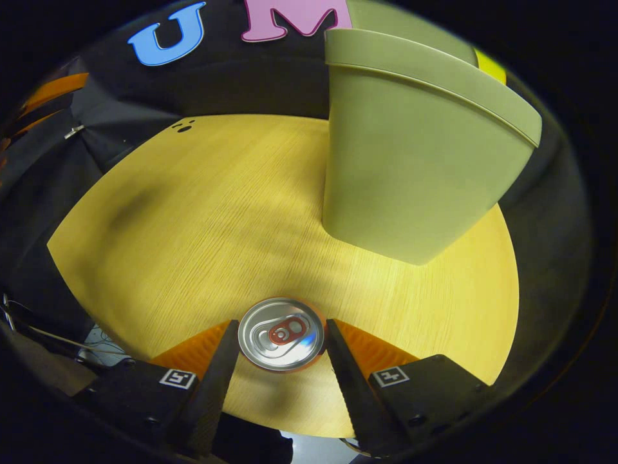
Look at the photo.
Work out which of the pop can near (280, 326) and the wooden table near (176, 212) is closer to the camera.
the pop can
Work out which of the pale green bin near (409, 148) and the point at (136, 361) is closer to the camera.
the point at (136, 361)
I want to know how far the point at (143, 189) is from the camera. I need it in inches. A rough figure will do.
13 in
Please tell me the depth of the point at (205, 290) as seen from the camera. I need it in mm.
222 mm
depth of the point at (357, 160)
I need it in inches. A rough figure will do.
7 in
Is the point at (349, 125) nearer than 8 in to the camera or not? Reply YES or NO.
YES
